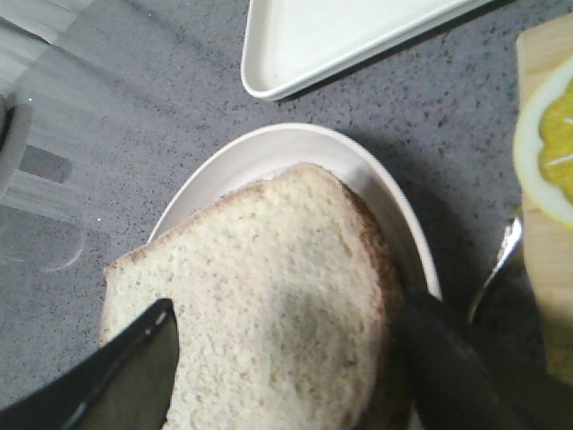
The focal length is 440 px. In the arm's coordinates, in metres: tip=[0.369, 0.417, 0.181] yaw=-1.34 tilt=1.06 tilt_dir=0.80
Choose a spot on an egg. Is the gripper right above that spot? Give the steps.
Egg: at (543, 130)
Going straight down, the gripper lands at: (330, 332)
Error right in the image ≈ 0.061 m
Error up in the image ≈ 0.049 m
Image right, in the arm's axes = (cos(yaw), sin(yaw)) = (cos(-1.34), sin(-1.34)) = (0.229, -0.973)
Image up, in the arm's axes = (-sin(yaw), cos(yaw)) = (0.973, 0.229)
Move = error right × image right + error up × image up = 0.061 × (0.229, -0.973) + 0.049 × (0.973, 0.229) = (0.062, -0.048) m
Goal = tip + move = (0.369, 0.417) + (0.062, -0.048) = (0.431, 0.369) m
Distance to move = √(0.062² + (-0.048)²) = 0.078 m
Lined up (within 0.02 m)? 0.078 ≥ 0.02, so no
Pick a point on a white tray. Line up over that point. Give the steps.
White tray: at (299, 40)
Going straight down, the gripper lands at: (330, 332)
Error right in the image ≈ -0.040 m
Error up in the image ≈ 0.172 m
Image right, in the arm's axes = (cos(yaw), sin(yaw)) = (cos(-1.34), sin(-1.34)) = (0.229, -0.973)
Image up, in the arm's axes = (-sin(yaw), cos(yaw)) = (0.973, 0.229)
Move = error right × image right + error up × image up = -0.040 × (0.229, -0.973) + 0.172 × (0.973, 0.229) = (0.158, 0.078) m
Goal = tip + move = (0.369, 0.417) + (0.158, 0.078) = (0.527, 0.495) m
Distance to move = √(0.158² + 0.078²) = 0.176 m
Lined up before moving (within 0.02 m)? 0.176 ≥ 0.02, so no
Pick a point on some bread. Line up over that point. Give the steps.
Bread: at (277, 275)
Going straight down, the gripper lands at: (330, 332)
Error right in the image ≈ -0.017 m
Error up in the image ≈ 0.019 m
Image right, in the arm's axes = (cos(yaw), sin(yaw)) = (cos(-1.34), sin(-1.34)) = (0.229, -0.973)
Image up, in the arm's axes = (-sin(yaw), cos(yaw)) = (0.973, 0.229)
Move = error right × image right + error up × image up = -0.017 × (0.229, -0.973) + 0.019 × (0.973, 0.229) = (0.015, 0.021) m
Goal = tip + move = (0.369, 0.417) + (0.015, 0.021) = (0.384, 0.438) m
Distance to move = √(0.015² + 0.021²) = 0.026 m
Lined up before moving (within 0.02 m)? 0.026 ≥ 0.02, so no
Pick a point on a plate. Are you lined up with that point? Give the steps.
Plate: at (271, 148)
Going straight down, the gripper lands at: (330, 332)
Error right in the image ≈ -0.047 m
Error up in the image ≈ 0.095 m
Image right, in the arm's axes = (cos(yaw), sin(yaw)) = (cos(-1.34), sin(-1.34)) = (0.229, -0.973)
Image up, in the arm's axes = (-sin(yaw), cos(yaw)) = (0.973, 0.229)
Move = error right × image right + error up × image up = -0.047 × (0.229, -0.973) + 0.095 × (0.973, 0.229) = (0.082, 0.067) m
Goal = tip + move = (0.369, 0.417) + (0.082, 0.067) = (0.451, 0.484) m
Distance to move = √(0.082² + 0.067²) = 0.106 m
Lined up (within 0.02 m)? 0.106 ≥ 0.02, so no
